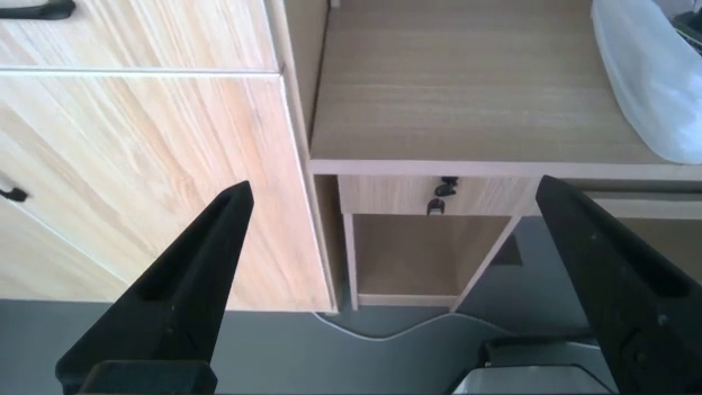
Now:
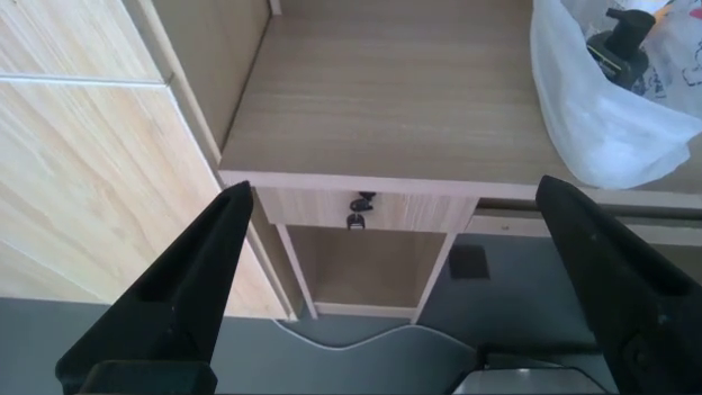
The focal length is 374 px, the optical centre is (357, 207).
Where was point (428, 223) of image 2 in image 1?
[500, 206]
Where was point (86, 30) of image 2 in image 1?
[216, 21]
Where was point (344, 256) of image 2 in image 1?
[382, 247]
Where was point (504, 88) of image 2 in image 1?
[572, 72]
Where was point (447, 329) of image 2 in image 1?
[485, 315]
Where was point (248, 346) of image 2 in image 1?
[290, 340]
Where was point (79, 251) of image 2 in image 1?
[138, 249]
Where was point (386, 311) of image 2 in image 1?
[426, 300]
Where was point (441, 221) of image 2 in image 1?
[514, 203]
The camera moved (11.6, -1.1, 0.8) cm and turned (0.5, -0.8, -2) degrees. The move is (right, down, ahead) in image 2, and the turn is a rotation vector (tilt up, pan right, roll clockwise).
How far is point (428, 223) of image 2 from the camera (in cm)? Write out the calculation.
Same point in image 1: (500, 206)
Lens distortion: small
Corrected for the turn = (500, 206) rotated by (-0.5, 0.8, 2) degrees = (506, 214)
Shift in x = 506 - 428 = 78 px
Pixels from centre = 506 - 357 = 149 px
Depth = (focal length * move right - pixels from centre * move ahead) / shift = (374 * 11.6 - 149 * 0.8) / 78 = (4338.4 - 119.2) / 78 = 4219.2 / 78 = 54.1 cm
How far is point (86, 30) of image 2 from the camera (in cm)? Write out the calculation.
Same point in image 1: (216, 21)
Lens distortion: small
Corrected for the turn = (216, 21) rotated by (-0.5, 0.8, 2) degrees = (229, 21)
Shift in x = 229 - 86 = 143 px
Pixels from centre = 229 - 357 = -128 px
Depth = (focal length * move right - pixels from centre * move ahead) / shift = (374 * 11.6 - (-128) * 0.8) / 143 = (4338.4 - (-102.4)) / 143 = 4440.8 / 143 = 31.1 cm
